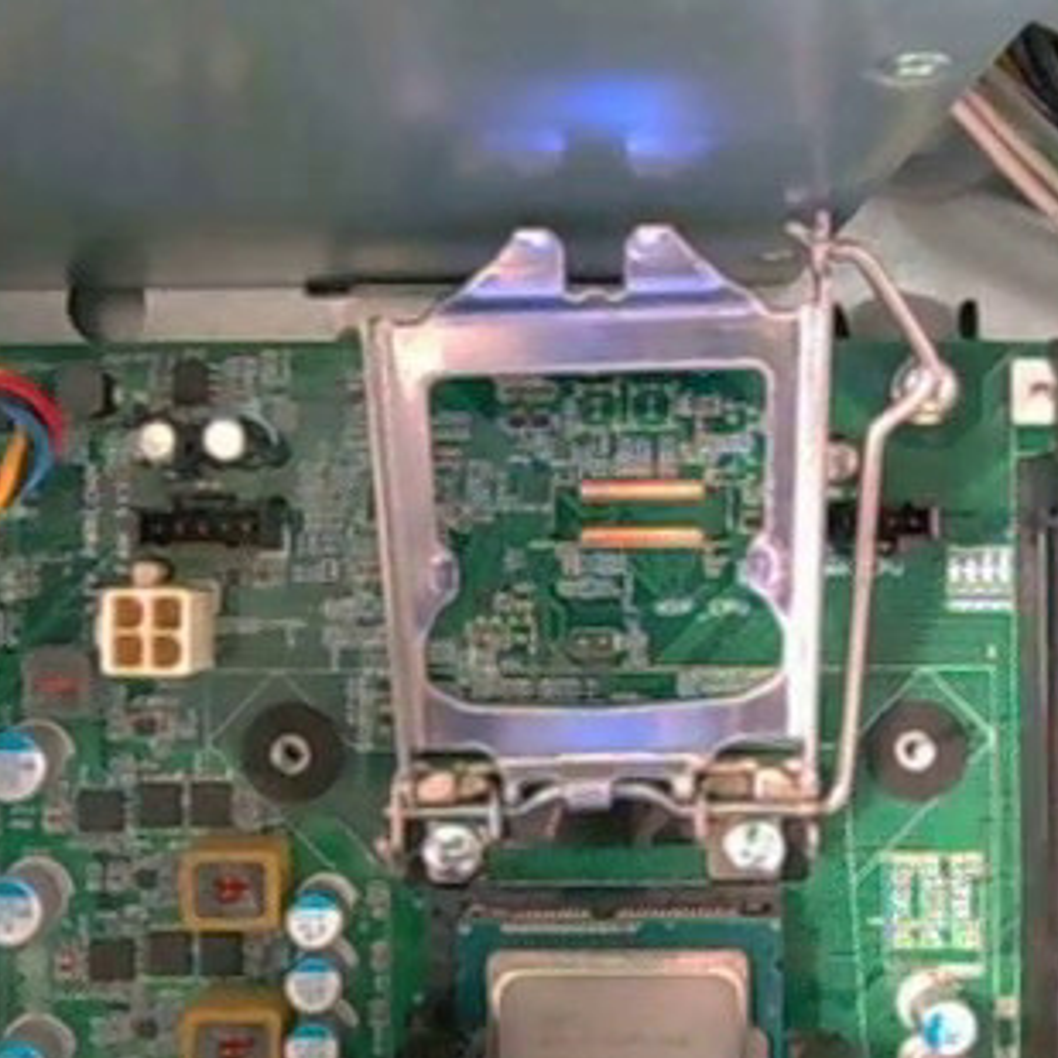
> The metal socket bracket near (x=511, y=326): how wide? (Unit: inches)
around 1.9 inches
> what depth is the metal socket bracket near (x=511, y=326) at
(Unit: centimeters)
around 14.1 centimeters
